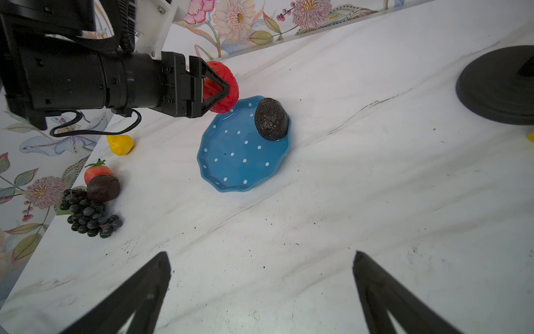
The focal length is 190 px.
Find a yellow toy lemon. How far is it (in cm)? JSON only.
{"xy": [120, 144], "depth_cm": 49.0}
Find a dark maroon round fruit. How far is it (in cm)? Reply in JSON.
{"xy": [103, 188], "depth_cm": 42.7}
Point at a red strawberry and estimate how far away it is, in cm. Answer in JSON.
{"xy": [96, 171], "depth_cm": 46.6}
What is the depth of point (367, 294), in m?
0.085
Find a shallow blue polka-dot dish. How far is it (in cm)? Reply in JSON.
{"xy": [231, 162], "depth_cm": 36.0}
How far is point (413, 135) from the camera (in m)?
0.268
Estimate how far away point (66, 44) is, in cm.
15.3
